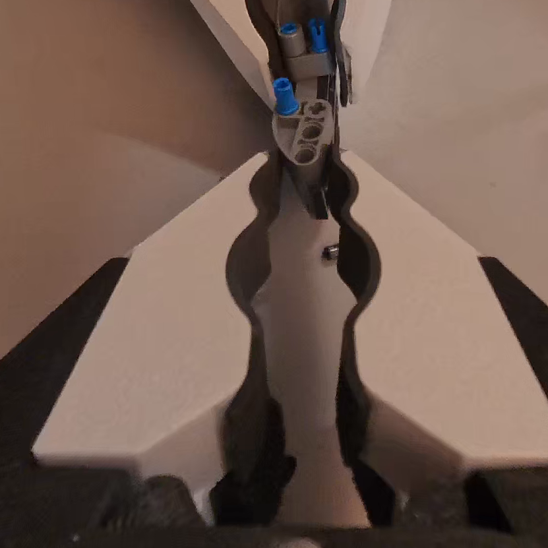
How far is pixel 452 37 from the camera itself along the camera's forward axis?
191 mm

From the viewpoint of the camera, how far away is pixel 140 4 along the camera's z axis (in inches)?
7.00

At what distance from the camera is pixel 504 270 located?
9.1 cm

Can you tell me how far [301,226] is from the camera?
17.8 cm

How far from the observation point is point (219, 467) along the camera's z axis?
7.7 centimetres

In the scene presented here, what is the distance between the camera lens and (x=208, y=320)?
0.274ft
